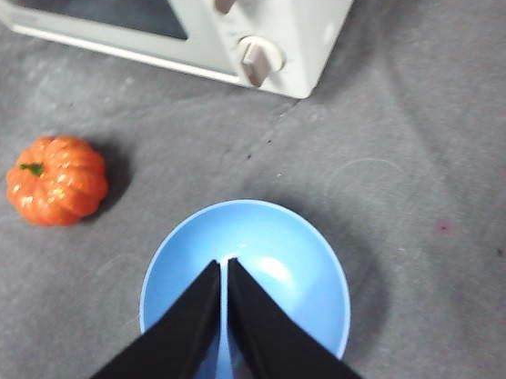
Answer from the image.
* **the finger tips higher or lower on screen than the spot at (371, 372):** higher
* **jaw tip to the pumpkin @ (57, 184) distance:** 25.6 cm
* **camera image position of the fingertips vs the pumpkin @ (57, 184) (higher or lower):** lower
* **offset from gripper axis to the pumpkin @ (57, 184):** left: 13.6 cm, then down: 5.8 cm
